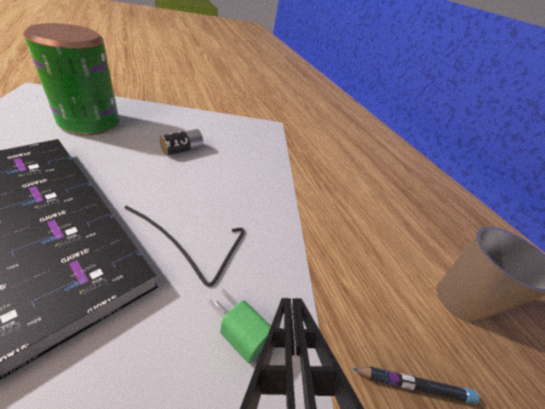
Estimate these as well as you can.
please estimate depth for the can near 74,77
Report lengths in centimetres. 30.6 centimetres.
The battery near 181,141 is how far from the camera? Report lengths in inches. 13.8 inches.
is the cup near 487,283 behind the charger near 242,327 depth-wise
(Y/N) Y.
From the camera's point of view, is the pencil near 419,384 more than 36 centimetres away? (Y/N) N.
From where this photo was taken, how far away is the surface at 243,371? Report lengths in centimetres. 19.5 centimetres.
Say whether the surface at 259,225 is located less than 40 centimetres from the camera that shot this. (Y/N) Y.
